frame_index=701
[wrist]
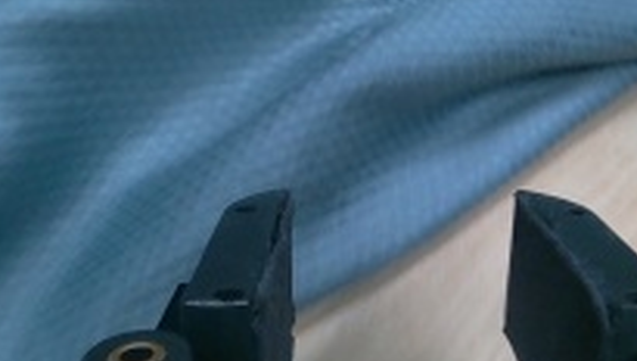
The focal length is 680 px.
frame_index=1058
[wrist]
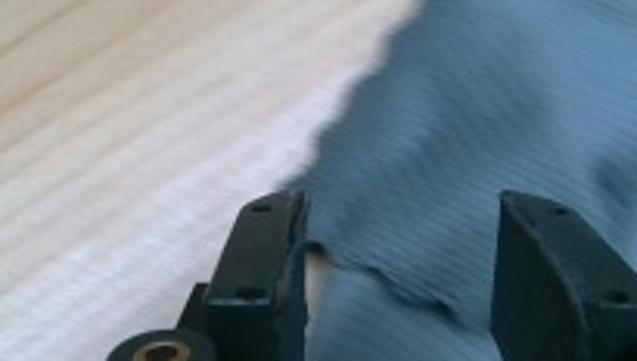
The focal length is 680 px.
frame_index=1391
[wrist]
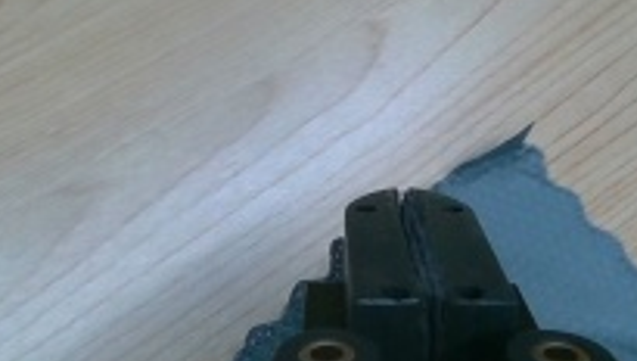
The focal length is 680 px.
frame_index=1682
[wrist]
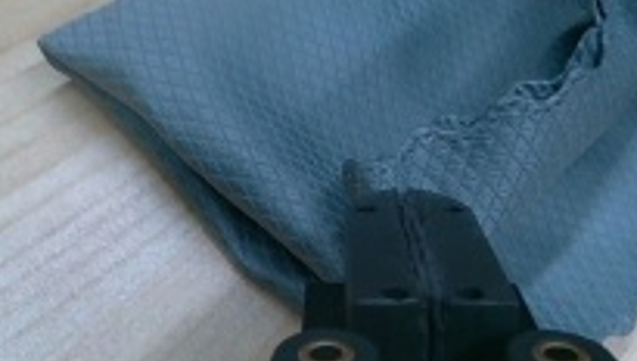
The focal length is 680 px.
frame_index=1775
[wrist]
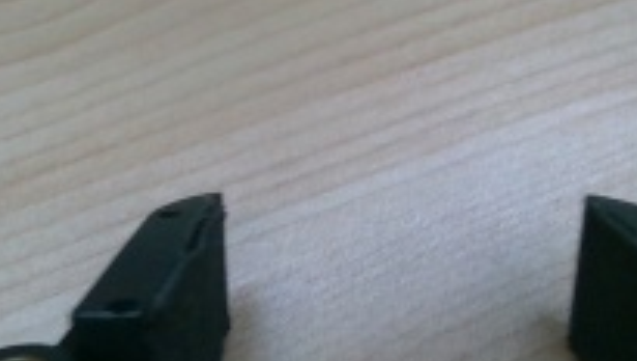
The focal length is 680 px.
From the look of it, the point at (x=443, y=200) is 119 millimetres from the camera.
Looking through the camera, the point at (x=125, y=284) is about 71 millimetres away.
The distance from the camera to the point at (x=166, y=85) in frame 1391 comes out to 162 millimetres.
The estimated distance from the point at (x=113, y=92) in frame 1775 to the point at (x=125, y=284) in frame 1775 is 73 millimetres.
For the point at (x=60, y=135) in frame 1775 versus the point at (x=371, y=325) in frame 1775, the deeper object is the point at (x=60, y=135) in frame 1775.
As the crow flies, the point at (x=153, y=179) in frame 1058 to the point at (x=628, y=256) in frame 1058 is 102 millimetres.
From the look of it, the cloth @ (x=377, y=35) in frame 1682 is 144 millimetres from the camera.
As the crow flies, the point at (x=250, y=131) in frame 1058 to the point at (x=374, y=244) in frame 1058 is 43 millimetres.
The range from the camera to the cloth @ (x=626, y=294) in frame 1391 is 147 millimetres.
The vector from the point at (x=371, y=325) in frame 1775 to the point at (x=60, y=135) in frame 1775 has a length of 69 millimetres.
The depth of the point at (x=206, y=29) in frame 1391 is 170 millimetres.
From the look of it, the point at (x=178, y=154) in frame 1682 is 122 millimetres from the camera.
